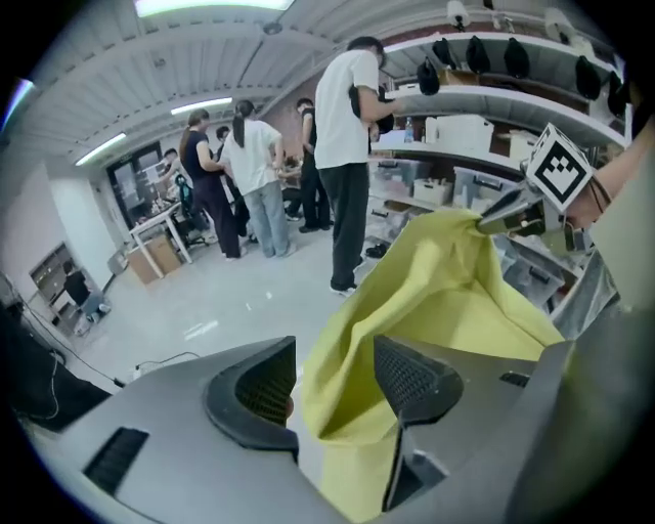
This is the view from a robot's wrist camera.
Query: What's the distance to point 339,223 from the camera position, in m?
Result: 0.83 m
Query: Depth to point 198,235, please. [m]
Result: 2.28 m
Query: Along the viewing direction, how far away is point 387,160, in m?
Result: 1.07 m
